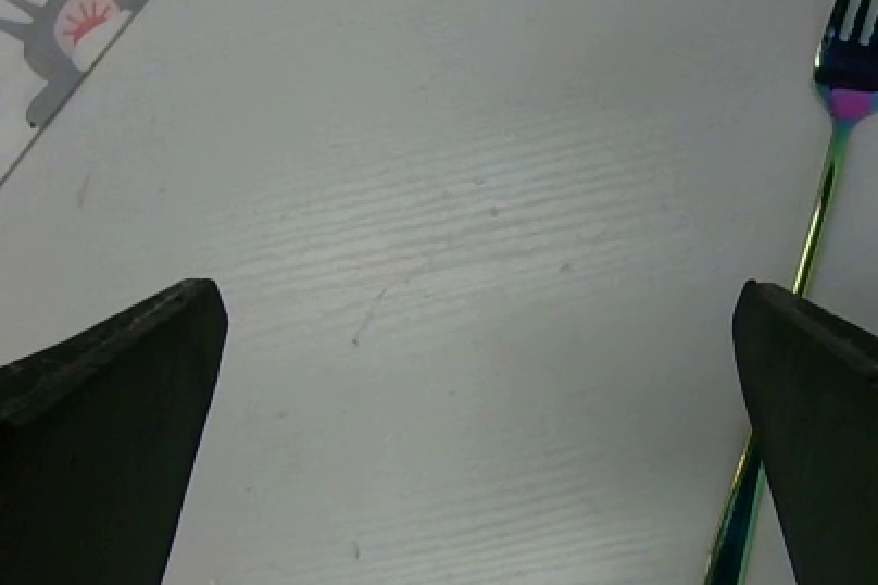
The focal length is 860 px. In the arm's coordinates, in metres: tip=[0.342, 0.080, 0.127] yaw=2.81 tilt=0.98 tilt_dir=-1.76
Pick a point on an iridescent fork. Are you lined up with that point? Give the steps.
Iridescent fork: at (844, 151)
Going straight down, the gripper lands at: (565, 286)
Offset right in the image: about 0.085 m
Offset up in the image: about 0.040 m
Image right, in the arm's axes = (cos(yaw), sin(yaw)) = (cos(2.81), sin(2.81)) = (-0.946, 0.326)
Image up, in the arm's axes = (-sin(yaw), cos(yaw)) = (-0.326, -0.946)
Move = offset right * image right + offset up * image up = 0.085 * (-0.946, 0.326) + 0.040 * (-0.326, -0.946) = (-0.093, -0.010) m
Target = tip + move = (0.342, 0.080) + (-0.093, -0.010) = (0.249, 0.070) m
Length of the move = sqrt((-0.093)^2 + (-0.010)^2) = 0.094 m
Lined up (within 0.02 m)? 0.094 >= 0.02, so no
